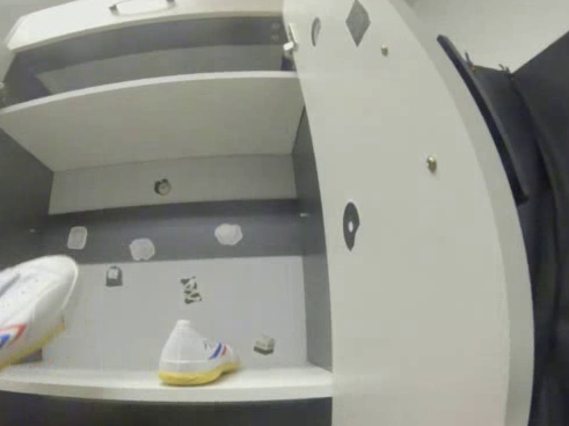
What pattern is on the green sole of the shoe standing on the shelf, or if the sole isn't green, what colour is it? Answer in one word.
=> Yellow
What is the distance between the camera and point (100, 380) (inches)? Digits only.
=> 13.9
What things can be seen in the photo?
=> White shoes, a white and grey cabinet with shelves and an open door, stickers, and something dark at the right.
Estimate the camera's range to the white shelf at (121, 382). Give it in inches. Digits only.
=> 13.6
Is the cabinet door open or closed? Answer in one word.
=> Open
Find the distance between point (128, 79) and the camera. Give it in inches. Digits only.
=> 26.6
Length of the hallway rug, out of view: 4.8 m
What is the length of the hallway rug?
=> 4.8 m
